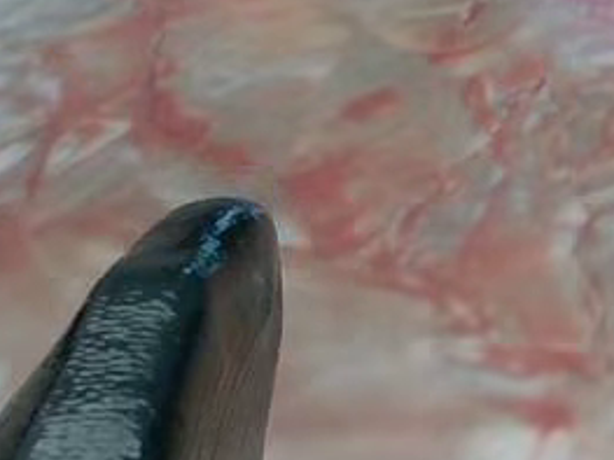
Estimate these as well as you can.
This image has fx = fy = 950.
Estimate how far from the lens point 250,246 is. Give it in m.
0.090 m
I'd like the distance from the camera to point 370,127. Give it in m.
0.335 m
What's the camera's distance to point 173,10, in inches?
19.7 in
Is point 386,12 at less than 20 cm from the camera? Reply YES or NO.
NO
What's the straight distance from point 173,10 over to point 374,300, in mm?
295 mm
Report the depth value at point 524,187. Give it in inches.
10.9 in
